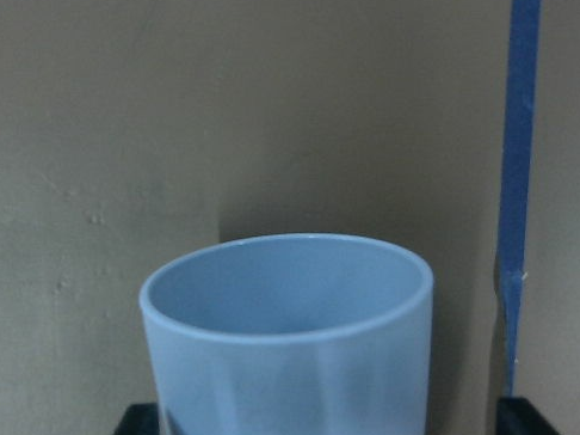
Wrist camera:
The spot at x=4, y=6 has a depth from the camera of 18 cm.
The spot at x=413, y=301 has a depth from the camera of 15 cm.
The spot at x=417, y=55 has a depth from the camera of 19 cm.
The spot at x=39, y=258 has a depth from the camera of 19 cm.
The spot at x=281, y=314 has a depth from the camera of 19 cm.
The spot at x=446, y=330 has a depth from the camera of 20 cm.
